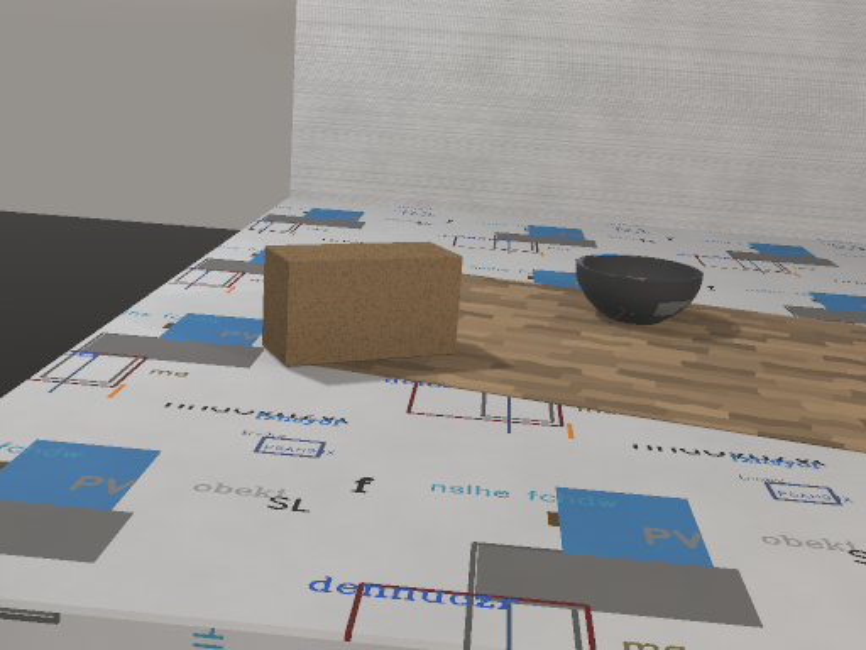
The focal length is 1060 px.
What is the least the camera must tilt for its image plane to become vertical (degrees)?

15

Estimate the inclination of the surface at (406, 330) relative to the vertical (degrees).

0

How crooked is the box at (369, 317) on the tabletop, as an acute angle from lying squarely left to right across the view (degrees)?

26

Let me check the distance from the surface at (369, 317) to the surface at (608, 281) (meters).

0.194

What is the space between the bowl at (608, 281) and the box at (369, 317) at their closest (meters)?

0.128

